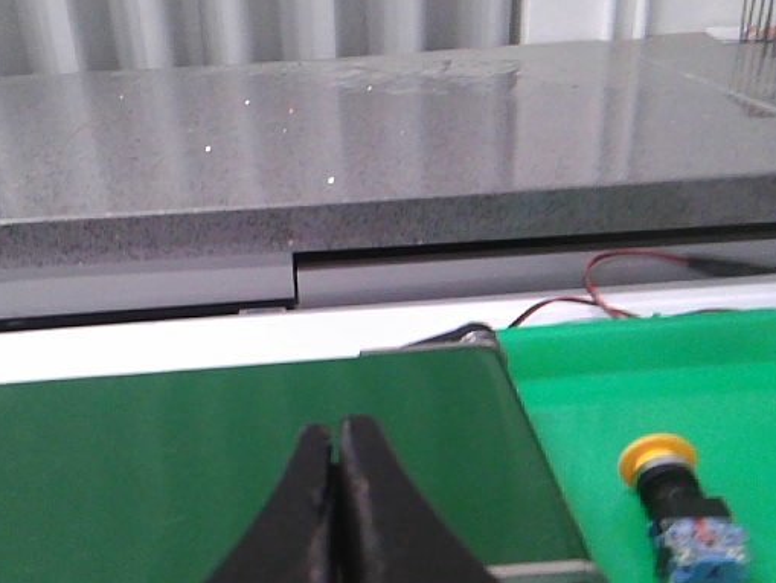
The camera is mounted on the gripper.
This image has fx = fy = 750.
how far ahead along the gripper direction is the bright green tray at 729,379
[centimeters] Number only.
33.4
Does the end effector need a leftward or rightward shift to align with the bright green tray at 729,379?
right
